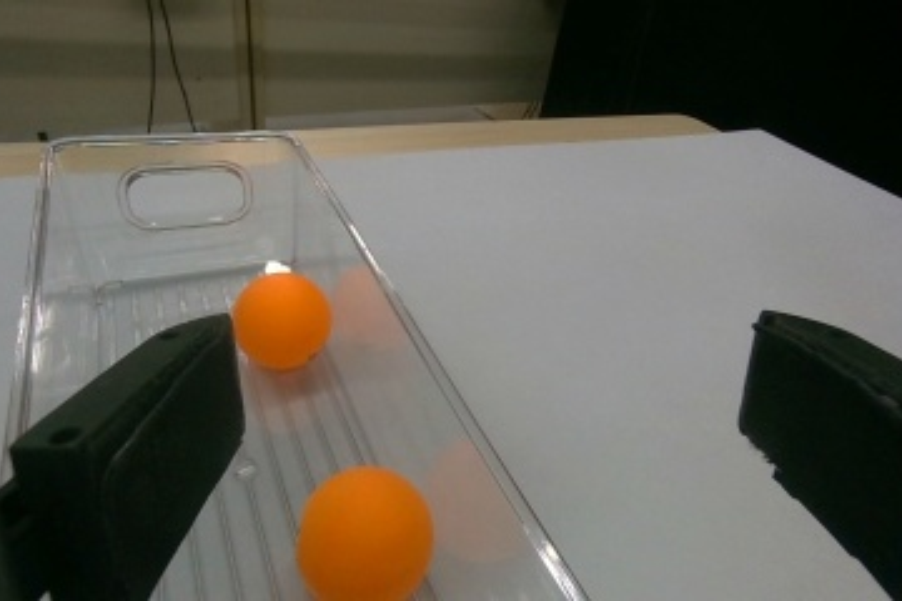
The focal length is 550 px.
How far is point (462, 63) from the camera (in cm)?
164.1
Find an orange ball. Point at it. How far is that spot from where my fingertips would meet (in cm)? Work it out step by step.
Where the fingertips would meet: pixel (482, 336), depth ≈ 11.4 cm
Orange ball: pixel (364, 544), depth ≈ 14.2 cm
Forward = object depth − fingertip depth = 14.2 − 11.4 = 2.8 cm
Right of the fingertips ≈ -2.8 cm
Down from the fingertips ≈ 5.7 cm
Total distance = √(forward² + right² + down²) = √(2.8² + (-2.8)² + 5.7²) = 6.9 cm
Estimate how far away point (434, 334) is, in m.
0.272
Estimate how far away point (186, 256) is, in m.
0.272
